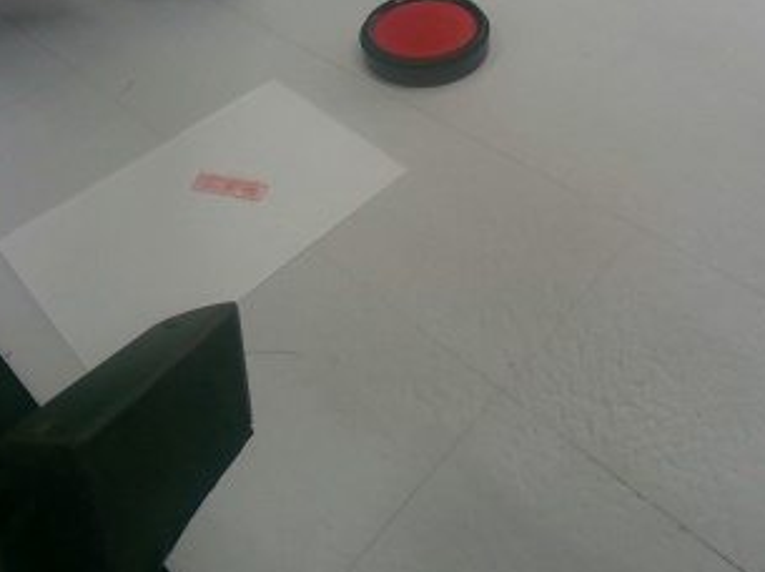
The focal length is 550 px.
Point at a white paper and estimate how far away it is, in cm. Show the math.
Position in the image: (151, 249)
Edge pixels: (46, 312), (350, 133)
Apparent span = √((350 - 46)² + (312 - 133)²) = 353 px
Real span ≈ 14.8 cm
Distance = focal length × real span / apparent span = 550 × 14.8 / 353 = 23.1 cm
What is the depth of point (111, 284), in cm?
22.1
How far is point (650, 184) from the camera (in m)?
0.238
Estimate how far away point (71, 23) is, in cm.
32.7
